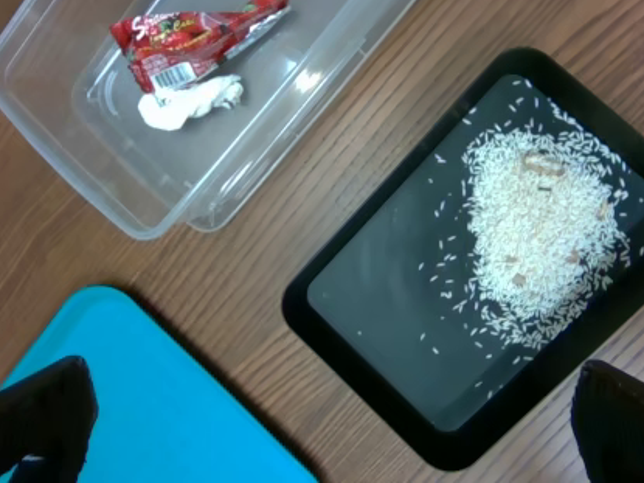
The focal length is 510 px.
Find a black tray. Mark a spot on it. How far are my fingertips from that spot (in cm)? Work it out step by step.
Where the fingertips would meet: pixel (329, 386), depth ≈ 9.5 cm
Black tray: pixel (368, 312), depth ≈ 41.6 cm
Ahead = object depth − fingertip depth = 41.6 − 9.5 = 32.1 cm
Right of the fingertips ≈ 3.1 cm
Down from the fingertips ≈ 5.7 cm
Total distance = √(ahead² + right² + down²) = √(32.1² + 3.1² + 5.7²) = 32.7 cm
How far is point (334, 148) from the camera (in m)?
0.42
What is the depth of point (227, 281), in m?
0.44
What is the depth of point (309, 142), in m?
0.42
